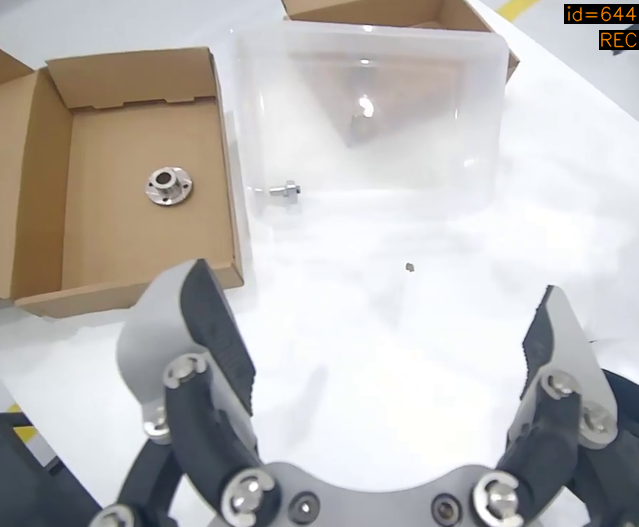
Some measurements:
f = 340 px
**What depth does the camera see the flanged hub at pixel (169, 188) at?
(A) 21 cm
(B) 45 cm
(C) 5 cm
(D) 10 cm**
B

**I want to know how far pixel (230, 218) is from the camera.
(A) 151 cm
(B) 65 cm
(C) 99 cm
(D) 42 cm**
D

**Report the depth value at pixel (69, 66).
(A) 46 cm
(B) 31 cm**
A

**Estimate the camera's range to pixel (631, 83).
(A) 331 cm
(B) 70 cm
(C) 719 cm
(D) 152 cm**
D

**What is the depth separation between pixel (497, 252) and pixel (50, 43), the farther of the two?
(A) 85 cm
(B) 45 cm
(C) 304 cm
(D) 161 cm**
A

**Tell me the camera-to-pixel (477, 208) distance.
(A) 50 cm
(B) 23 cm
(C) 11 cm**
A

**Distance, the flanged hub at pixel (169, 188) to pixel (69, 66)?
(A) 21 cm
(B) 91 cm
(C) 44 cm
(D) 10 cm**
A

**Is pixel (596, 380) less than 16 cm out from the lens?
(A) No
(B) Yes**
B

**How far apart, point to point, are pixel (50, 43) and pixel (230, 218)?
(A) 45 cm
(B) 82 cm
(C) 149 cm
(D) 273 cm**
C

